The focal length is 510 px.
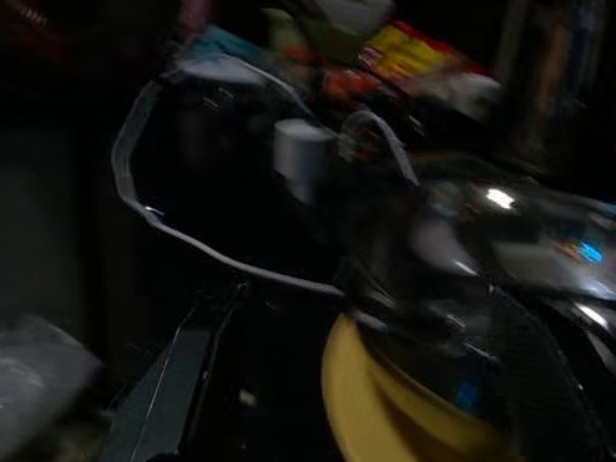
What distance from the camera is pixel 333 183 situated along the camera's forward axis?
36.7 centimetres

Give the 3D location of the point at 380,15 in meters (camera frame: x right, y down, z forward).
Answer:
(0.143, -0.423, 0.992)

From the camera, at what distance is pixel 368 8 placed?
0.98 metres

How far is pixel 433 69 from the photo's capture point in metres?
0.75

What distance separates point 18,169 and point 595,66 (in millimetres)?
832

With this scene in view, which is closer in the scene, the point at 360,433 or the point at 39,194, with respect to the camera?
the point at 360,433

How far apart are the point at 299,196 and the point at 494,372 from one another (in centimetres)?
22.6

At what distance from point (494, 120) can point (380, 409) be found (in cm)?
35.6

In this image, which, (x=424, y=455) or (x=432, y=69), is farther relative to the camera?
(x=432, y=69)

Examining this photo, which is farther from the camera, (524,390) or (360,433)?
(360,433)

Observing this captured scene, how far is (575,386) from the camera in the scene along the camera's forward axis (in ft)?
0.24

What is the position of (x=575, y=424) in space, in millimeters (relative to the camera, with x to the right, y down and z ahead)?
(38, 28, 72)

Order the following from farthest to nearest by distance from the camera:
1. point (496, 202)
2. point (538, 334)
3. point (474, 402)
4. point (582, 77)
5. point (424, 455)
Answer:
point (582, 77) > point (496, 202) > point (424, 455) > point (474, 402) > point (538, 334)

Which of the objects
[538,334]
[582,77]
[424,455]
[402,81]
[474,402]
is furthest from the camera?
[402,81]

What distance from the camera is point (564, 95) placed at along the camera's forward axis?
0.40 metres

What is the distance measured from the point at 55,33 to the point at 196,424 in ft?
2.44

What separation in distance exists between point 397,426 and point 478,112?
574mm

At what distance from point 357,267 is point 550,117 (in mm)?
289

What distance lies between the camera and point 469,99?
666 millimetres

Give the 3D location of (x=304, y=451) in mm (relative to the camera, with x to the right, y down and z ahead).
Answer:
(-1, 83, 194)

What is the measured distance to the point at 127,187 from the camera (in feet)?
1.36

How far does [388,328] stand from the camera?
0.18 m

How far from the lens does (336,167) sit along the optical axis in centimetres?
36.4
